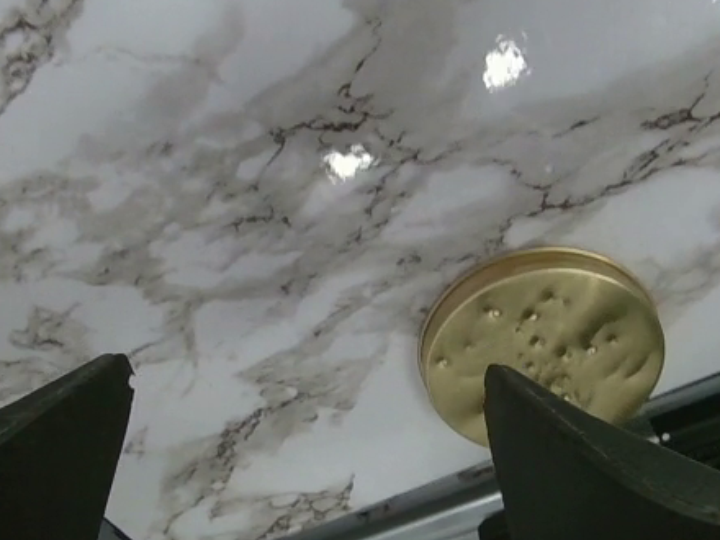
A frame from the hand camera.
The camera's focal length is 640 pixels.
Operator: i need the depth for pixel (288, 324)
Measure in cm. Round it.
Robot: 23
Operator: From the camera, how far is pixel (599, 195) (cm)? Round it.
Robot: 21
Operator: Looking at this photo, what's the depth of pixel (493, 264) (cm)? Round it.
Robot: 22
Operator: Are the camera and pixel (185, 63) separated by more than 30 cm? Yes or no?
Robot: no
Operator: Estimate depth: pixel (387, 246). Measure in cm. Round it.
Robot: 22
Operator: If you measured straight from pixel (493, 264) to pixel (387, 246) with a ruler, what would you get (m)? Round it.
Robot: 0.04
